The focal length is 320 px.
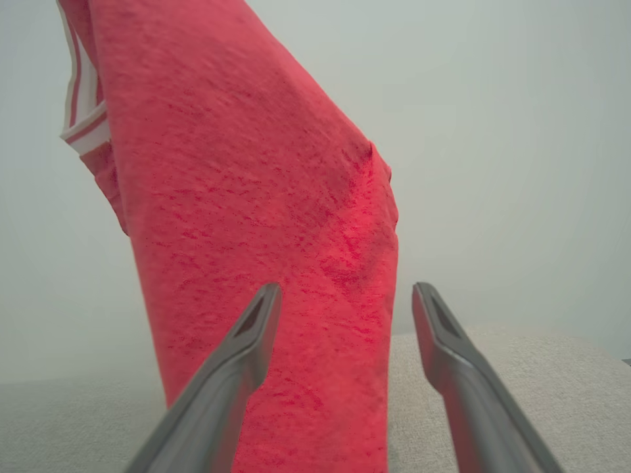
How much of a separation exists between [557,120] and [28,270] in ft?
3.14

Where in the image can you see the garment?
[248, 217]

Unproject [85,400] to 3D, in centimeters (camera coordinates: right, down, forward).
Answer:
(-29.0, 20.6, 40.7)

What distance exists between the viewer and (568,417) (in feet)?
0.85

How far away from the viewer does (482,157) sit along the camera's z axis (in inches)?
21.78

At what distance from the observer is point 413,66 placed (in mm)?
529

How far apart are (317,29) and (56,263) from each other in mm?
585

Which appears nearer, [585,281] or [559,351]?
[559,351]

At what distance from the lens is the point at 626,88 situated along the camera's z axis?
531mm

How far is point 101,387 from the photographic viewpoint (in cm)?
43.8

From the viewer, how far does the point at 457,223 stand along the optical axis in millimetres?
571

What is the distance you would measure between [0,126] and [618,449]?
34.88 inches

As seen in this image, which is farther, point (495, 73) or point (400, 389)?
point (495, 73)

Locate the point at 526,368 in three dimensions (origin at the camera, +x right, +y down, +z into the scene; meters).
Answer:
(0.237, 0.148, 0.334)

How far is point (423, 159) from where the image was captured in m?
0.55

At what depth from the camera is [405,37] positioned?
0.52 metres

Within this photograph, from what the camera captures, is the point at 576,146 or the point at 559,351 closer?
the point at 559,351

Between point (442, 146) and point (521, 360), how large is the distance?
35.8cm
